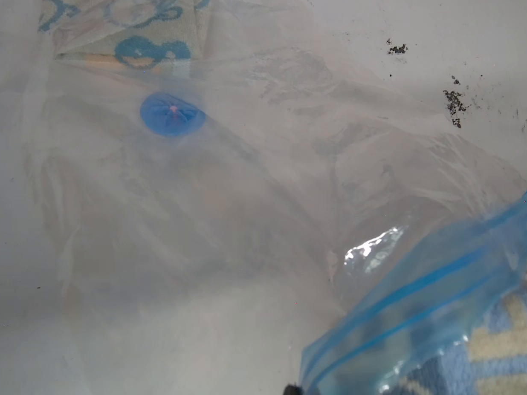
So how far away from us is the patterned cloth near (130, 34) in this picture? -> about 27.6 cm
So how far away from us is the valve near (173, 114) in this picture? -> about 26.5 cm
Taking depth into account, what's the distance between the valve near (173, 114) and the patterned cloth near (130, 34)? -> about 9.0 cm
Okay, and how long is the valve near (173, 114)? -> about 5.4 cm
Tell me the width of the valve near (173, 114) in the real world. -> about 3.8 cm
